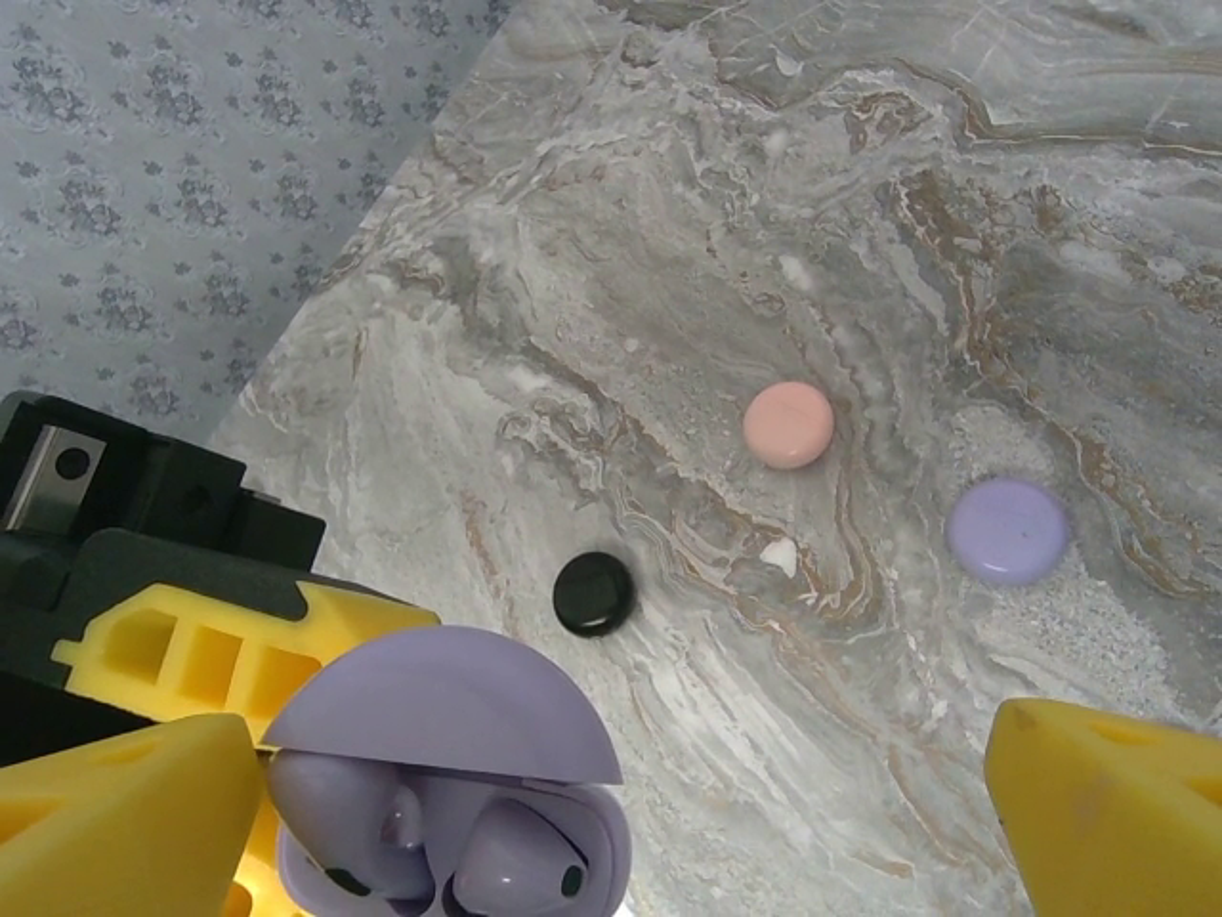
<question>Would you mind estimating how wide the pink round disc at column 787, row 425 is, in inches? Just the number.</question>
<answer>1.9</answer>
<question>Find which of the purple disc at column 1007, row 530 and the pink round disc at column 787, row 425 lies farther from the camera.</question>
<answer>pink round disc</answer>
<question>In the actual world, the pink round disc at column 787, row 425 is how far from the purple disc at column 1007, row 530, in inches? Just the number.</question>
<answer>4.7</answer>
